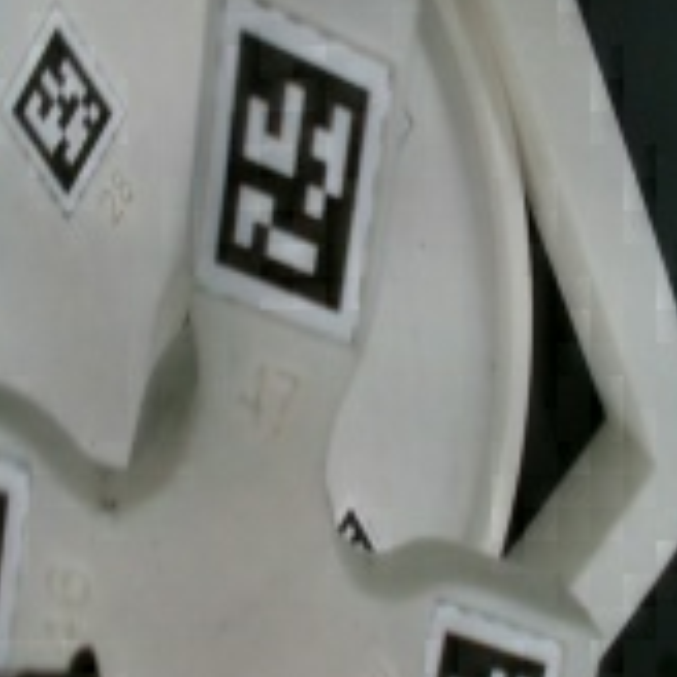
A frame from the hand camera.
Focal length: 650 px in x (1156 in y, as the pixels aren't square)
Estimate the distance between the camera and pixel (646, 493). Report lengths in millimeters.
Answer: 218 mm
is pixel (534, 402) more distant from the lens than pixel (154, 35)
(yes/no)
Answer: Yes
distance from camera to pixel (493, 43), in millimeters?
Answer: 198 mm
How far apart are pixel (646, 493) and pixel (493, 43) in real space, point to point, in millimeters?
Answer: 99 mm
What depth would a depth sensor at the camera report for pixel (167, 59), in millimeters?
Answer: 195 mm
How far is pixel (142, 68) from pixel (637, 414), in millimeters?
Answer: 169 mm
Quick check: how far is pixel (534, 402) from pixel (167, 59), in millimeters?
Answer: 142 mm
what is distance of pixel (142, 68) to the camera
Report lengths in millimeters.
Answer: 194 mm
